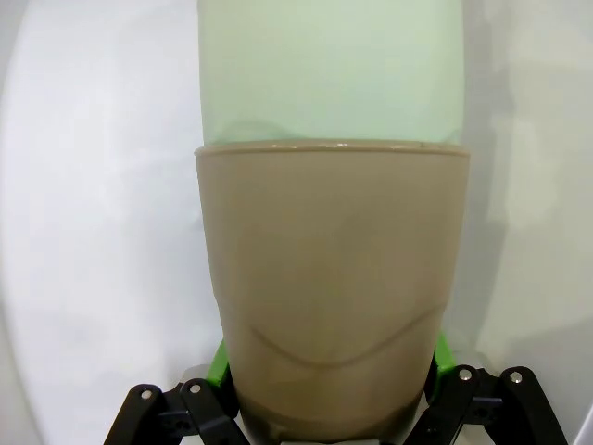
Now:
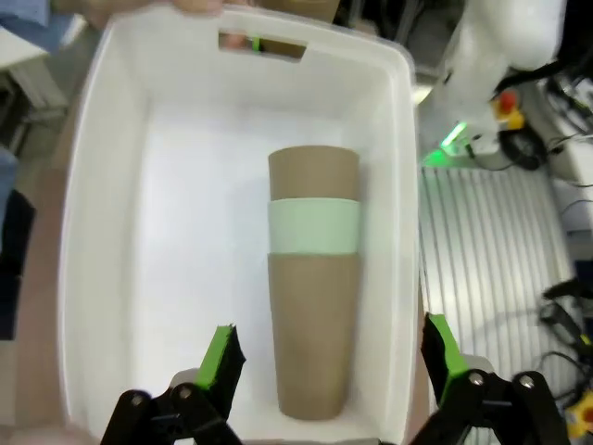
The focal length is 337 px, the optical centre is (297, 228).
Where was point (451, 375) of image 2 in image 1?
on the gripper
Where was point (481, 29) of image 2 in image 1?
out of view
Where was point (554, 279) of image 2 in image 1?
out of view
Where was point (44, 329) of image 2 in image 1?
out of view
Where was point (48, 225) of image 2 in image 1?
out of view
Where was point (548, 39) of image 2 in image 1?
out of view
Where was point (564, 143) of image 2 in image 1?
out of view
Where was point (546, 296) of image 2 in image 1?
out of view
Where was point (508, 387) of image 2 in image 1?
on the gripper
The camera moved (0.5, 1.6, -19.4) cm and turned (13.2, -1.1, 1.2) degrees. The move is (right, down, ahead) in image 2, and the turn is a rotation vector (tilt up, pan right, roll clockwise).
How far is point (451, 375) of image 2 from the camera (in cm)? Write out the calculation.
In image 1: it moves with the camera, so can't triangulate
Depth ~ 9.2 cm
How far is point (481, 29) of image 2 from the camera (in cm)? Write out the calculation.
In image 1: out of view, so can't triangulate
Depth ~ 45.3 cm
